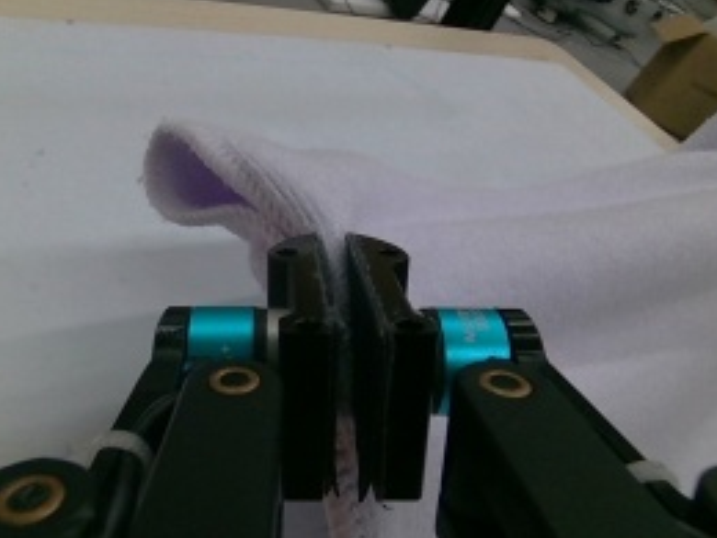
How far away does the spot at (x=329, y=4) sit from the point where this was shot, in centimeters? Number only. 210
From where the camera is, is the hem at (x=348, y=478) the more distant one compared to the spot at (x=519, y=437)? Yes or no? yes
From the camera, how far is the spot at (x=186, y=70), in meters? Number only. 0.27
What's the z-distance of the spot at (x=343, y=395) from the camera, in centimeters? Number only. 9
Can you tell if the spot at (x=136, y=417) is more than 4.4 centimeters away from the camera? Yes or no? yes
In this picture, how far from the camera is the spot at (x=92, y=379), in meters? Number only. 0.15
